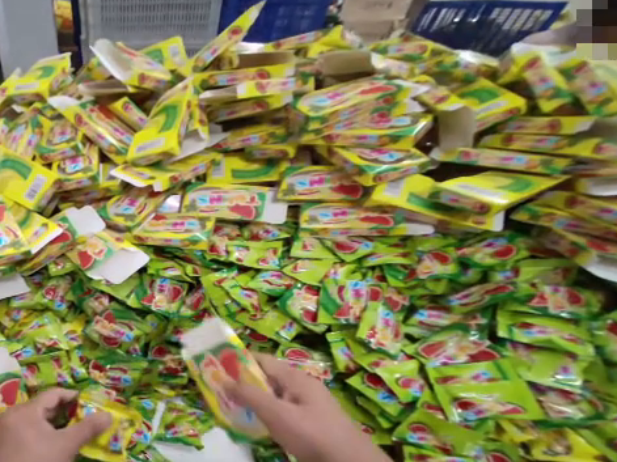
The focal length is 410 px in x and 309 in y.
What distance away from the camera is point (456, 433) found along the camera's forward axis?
0.38 m

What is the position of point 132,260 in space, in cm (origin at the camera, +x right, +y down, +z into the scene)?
(-16.8, 3.3, 40.9)

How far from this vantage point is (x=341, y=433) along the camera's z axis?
0.857 ft

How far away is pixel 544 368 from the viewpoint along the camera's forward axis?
1.386 feet

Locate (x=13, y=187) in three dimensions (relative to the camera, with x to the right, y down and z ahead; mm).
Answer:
(-296, -76, 384)

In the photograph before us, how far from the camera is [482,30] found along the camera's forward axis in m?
3.04

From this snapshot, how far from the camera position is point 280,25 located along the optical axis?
269.1cm

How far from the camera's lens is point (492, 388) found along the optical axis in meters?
0.40

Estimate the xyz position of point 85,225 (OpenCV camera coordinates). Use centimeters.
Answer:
(-22.6, -1.9, 41.4)

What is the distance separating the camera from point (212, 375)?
312 mm

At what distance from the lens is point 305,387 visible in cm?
29.3

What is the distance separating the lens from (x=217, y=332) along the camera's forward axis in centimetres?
31.9
